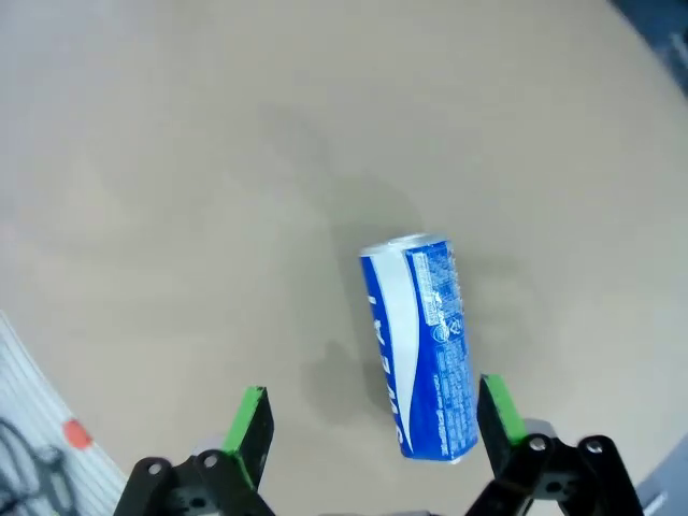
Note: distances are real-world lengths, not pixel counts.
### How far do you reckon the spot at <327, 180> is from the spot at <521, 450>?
18.3 centimeters

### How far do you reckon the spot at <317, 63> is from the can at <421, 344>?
18.0 centimeters

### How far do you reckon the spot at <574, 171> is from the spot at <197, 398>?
29.7 centimeters

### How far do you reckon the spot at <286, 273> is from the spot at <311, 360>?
5.7 centimeters

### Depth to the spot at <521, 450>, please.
8.8 centimeters

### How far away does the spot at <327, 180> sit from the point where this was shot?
22.9 centimeters

